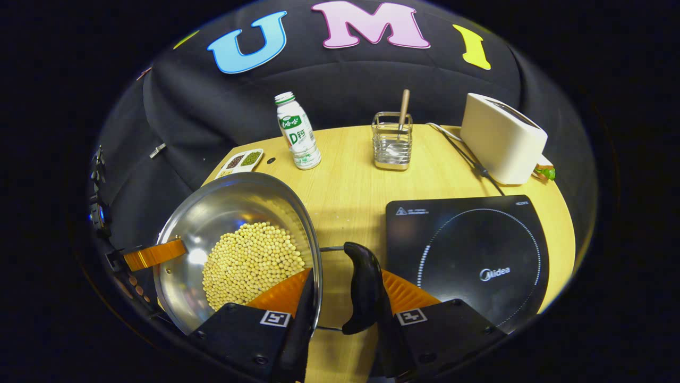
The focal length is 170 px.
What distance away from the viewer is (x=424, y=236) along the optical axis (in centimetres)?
18.2

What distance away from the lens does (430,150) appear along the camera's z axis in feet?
1.203

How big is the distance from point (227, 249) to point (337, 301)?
0.559 feet

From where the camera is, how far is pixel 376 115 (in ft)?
1.070

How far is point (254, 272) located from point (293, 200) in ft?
0.389

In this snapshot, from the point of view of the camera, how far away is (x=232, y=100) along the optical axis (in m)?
0.453

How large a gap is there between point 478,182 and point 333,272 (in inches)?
13.36

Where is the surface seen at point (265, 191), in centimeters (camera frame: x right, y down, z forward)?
(-8.6, -0.5, 18.2)

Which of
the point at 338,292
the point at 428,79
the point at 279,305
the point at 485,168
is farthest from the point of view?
the point at 428,79

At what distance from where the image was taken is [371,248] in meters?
0.235

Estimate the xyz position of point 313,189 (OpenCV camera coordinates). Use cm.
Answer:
(-5.5, -1.5, 34.2)

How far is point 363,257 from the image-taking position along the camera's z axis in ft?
0.402

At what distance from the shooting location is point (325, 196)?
1.059ft

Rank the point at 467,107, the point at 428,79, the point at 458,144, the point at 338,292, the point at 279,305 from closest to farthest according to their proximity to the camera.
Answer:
the point at 279,305 < the point at 338,292 < the point at 467,107 < the point at 458,144 < the point at 428,79

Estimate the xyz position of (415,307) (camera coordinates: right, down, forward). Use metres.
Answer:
(0.041, 0.070, 0.068)

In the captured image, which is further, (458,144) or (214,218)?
(458,144)

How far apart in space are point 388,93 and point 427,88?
0.537ft

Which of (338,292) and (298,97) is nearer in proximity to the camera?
(338,292)

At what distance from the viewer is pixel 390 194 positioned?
0.298 m

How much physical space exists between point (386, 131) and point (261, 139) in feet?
1.868

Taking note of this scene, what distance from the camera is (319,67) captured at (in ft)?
1.424

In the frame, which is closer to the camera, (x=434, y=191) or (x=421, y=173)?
(x=434, y=191)

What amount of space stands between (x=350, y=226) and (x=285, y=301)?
0.196 metres
